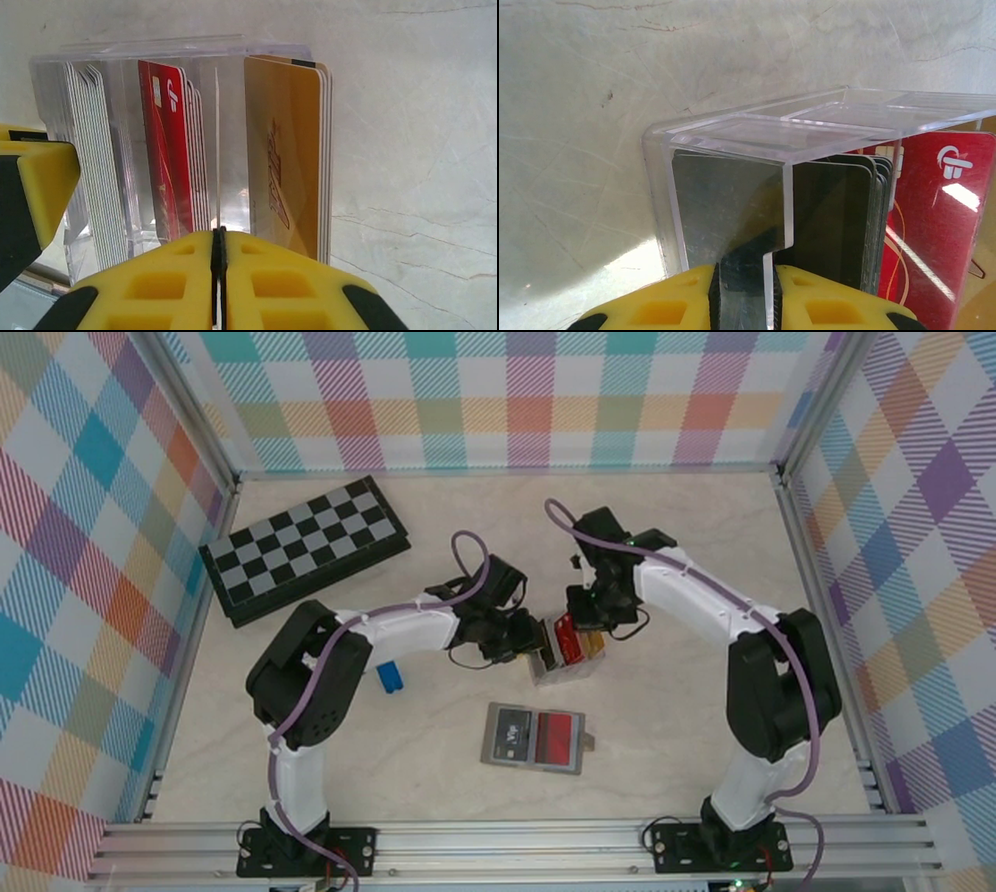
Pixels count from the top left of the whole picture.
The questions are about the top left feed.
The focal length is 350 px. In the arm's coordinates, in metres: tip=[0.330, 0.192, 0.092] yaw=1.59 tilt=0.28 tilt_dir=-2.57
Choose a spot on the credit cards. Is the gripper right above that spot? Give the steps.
Credit cards: at (165, 143)
Where the gripper would land: (242, 153)
Offset right in the picture ≈ -0.024 m
Offset up in the picture ≈ 0.018 m
Picture right, in the arm's axes = (cos(yaw), sin(yaw)) = (cos(1.59), sin(1.59)) = (-0.019, 1.000)
Picture up, in the arm's axes = (-sin(yaw), cos(yaw)) = (-1.000, -0.019)
Move = offset right × picture right + offset up × picture up = -0.024 × (-0.019, 1.000) + 0.018 × (-1.000, -0.019) = (-0.018, -0.024) m
New position = tip + move = (0.330, 0.192) + (-0.018, -0.024) = (0.312, 0.168) m
Distance to move = √((-0.018)² + (-0.024)²) = 0.030 m
Lined up (within 0.02 m)? 0.030 ≥ 0.02, so no
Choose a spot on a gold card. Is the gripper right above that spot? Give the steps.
Gold card: at (284, 152)
Where the gripper would land: (242, 153)
Offset right in the picture ≈ 0.017 m
Offset up in the picture ≈ 0.021 m
Picture right, in the arm's axes = (cos(yaw), sin(yaw)) = (cos(1.59), sin(1.59)) = (-0.019, 1.000)
Picture up, in the arm's axes = (-sin(yaw), cos(yaw)) = (-1.000, -0.019)
Move = offset right × picture right + offset up × picture up = 0.017 × (-0.019, 1.000) + 0.021 × (-1.000, -0.019) = (-0.021, 0.017) m
New position = tip + move = (0.330, 0.192) + (-0.021, 0.017) = (0.309, 0.209) m
Distance to move = √((-0.021)² + 0.017²) = 0.027 m
Lined up (within 0.02 m)? 0.027 ≥ 0.02, so no
